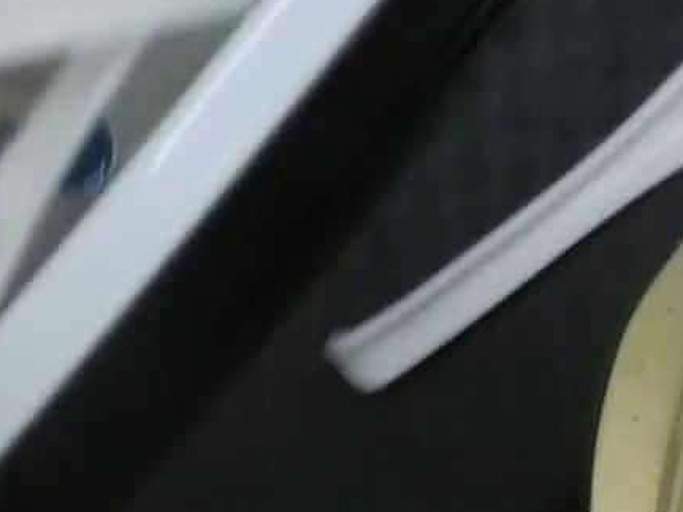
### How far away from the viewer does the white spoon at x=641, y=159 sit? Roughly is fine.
around 305 mm

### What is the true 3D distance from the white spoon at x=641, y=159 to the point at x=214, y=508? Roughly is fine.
around 117 mm

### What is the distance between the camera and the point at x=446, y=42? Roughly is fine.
around 306 mm

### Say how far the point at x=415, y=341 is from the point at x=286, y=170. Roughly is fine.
around 46 mm

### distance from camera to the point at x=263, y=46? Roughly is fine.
around 219 mm

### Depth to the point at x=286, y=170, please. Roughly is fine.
around 307 mm

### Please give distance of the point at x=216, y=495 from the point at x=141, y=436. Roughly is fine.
around 21 mm

